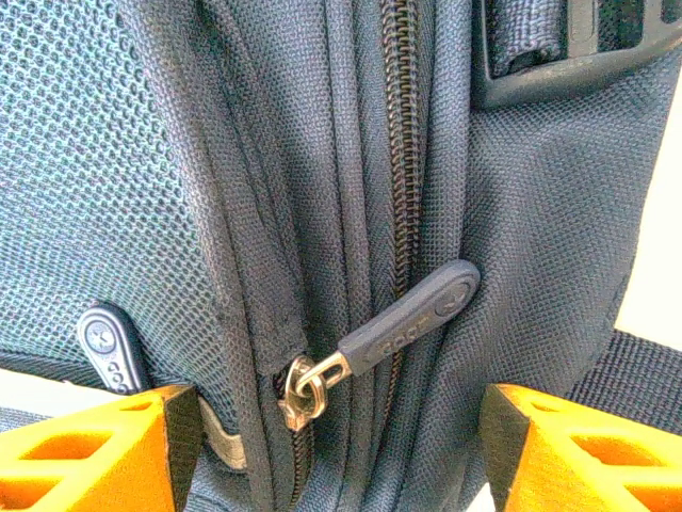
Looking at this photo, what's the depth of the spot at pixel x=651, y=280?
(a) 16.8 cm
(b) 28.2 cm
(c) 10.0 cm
(c)
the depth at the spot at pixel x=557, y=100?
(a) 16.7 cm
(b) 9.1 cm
(b)
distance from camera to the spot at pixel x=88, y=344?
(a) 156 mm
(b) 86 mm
(b)
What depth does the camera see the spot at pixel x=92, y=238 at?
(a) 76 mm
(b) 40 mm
(a)
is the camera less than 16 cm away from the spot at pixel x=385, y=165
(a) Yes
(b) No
(a)
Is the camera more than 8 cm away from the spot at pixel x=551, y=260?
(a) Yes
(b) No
(a)
